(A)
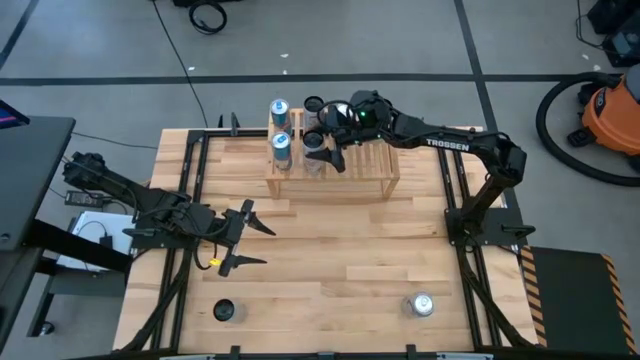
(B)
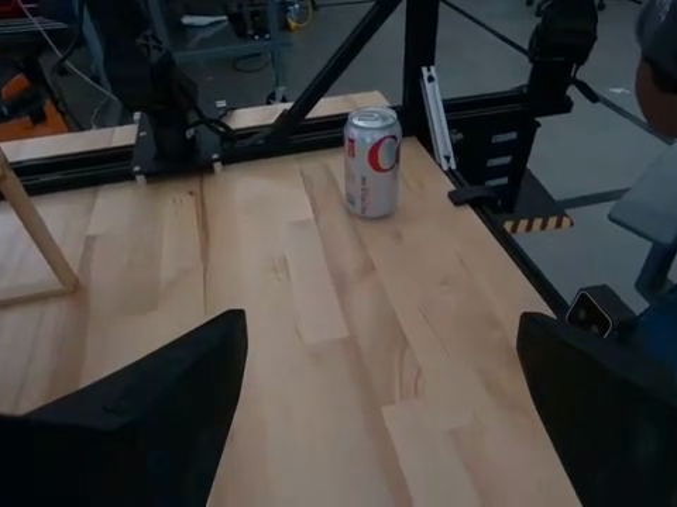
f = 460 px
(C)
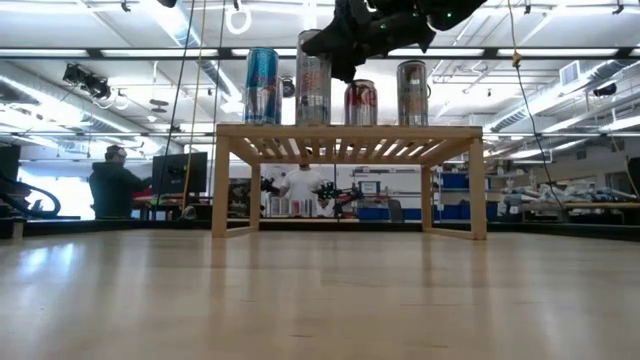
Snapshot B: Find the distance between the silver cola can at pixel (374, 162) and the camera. 50.8 centimeters
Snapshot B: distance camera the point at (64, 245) 55.4 centimeters
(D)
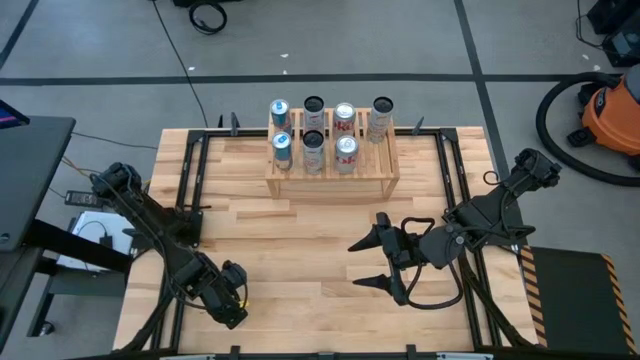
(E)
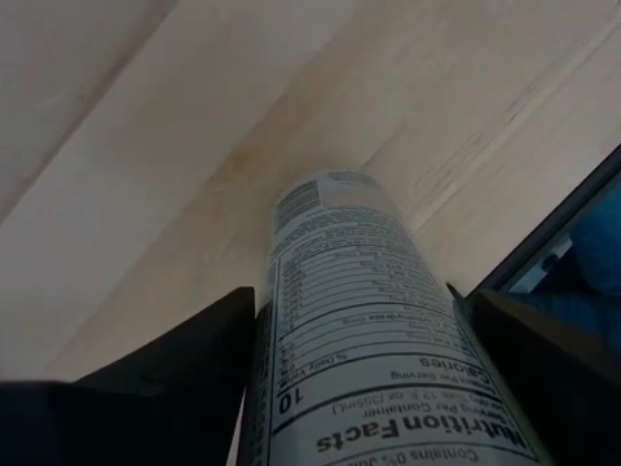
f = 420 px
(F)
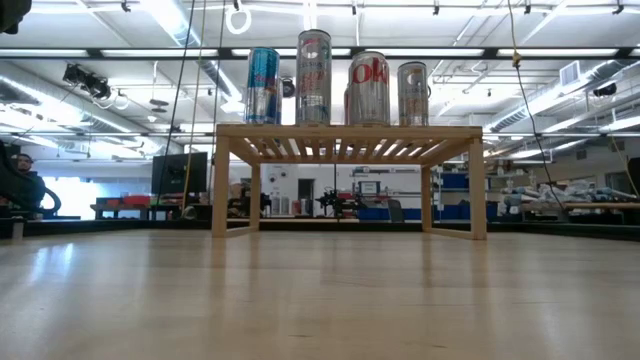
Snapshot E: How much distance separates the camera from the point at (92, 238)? 16.8 centimeters
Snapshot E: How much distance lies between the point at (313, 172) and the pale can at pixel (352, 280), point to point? 8.7 centimeters
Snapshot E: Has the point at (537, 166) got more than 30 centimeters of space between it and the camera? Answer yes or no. no
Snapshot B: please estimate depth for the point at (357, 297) 47.0 centimeters
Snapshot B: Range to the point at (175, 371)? 7.2 centimeters
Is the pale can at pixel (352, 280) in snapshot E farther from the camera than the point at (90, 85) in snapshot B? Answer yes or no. no
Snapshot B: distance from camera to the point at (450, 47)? 358.9 centimeters
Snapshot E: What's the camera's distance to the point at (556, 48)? 18.3 centimeters
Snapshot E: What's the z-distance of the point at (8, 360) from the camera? 18.0 centimeters
